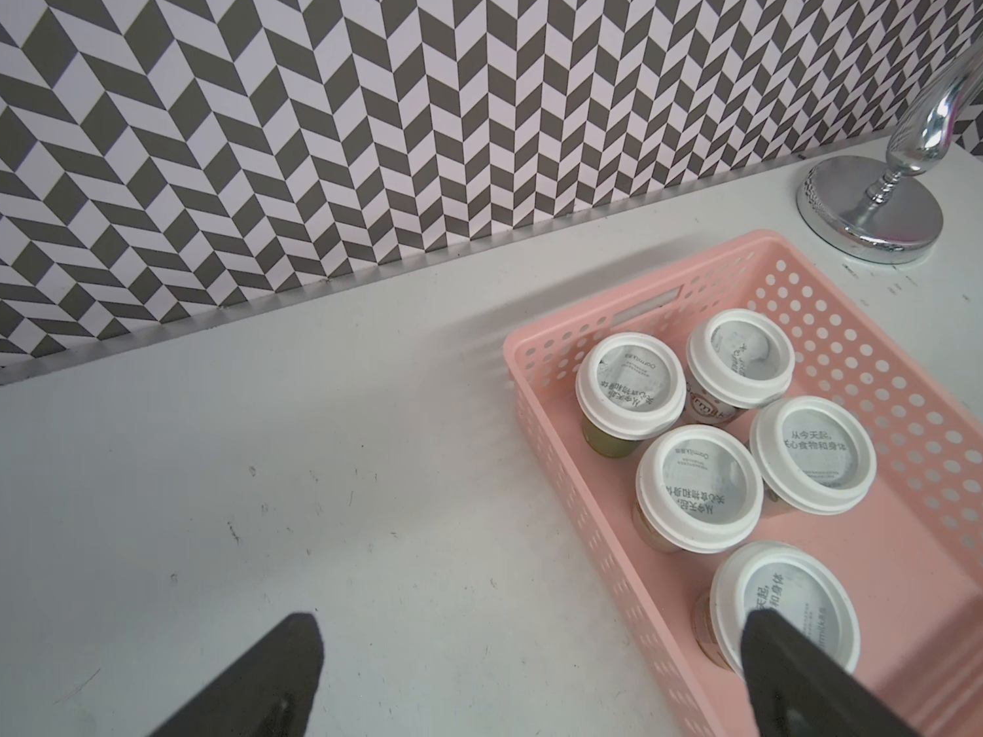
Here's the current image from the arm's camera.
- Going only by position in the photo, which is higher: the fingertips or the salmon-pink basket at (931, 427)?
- the salmon-pink basket at (931, 427)
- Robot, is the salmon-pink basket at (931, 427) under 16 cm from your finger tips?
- no
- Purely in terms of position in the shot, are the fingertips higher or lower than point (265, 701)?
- higher
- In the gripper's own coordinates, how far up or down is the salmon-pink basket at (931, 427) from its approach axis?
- down 8.1 cm
